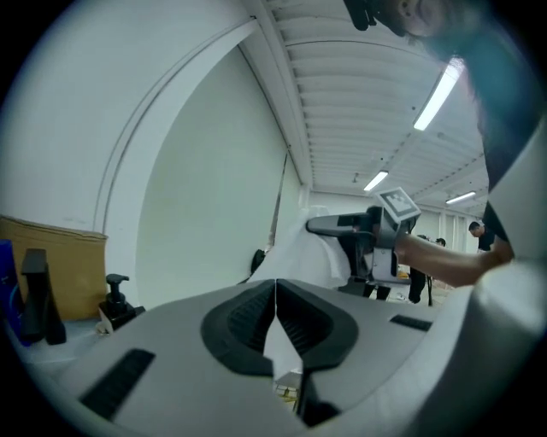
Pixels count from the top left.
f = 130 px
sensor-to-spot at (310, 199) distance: 4.39 m
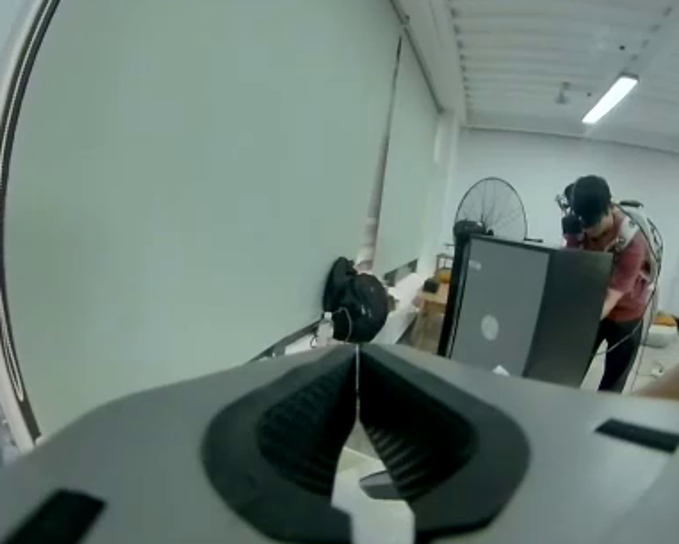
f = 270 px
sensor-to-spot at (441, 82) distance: 2.26 m
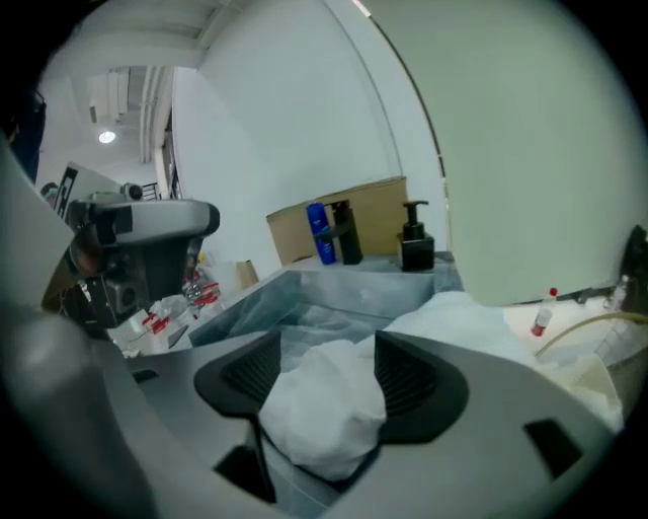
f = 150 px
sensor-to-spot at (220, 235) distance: 1.14 m
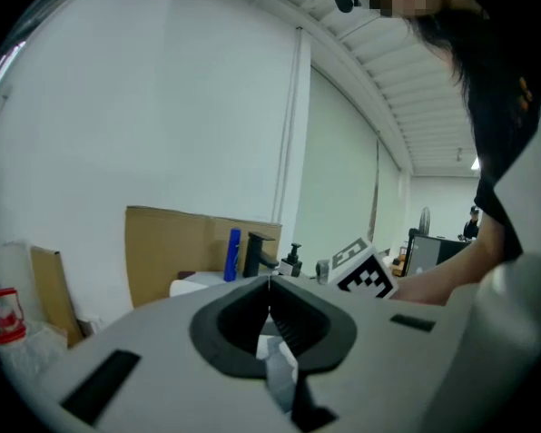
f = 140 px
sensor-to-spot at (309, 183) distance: 0.96 m
